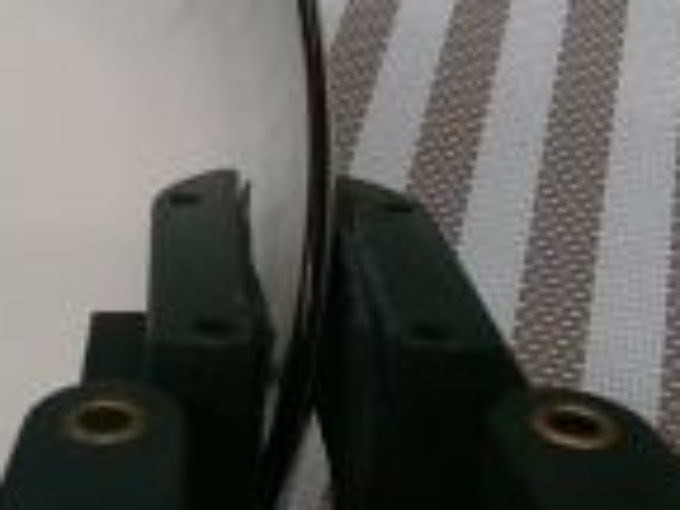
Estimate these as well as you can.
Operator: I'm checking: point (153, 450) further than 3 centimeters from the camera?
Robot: Yes
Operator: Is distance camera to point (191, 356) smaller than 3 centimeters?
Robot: No
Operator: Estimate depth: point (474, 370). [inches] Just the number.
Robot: 3.0
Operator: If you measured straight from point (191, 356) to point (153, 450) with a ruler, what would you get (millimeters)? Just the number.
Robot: 10
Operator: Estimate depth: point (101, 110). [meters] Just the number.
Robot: 0.135
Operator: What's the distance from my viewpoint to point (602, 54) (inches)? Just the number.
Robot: 8.0
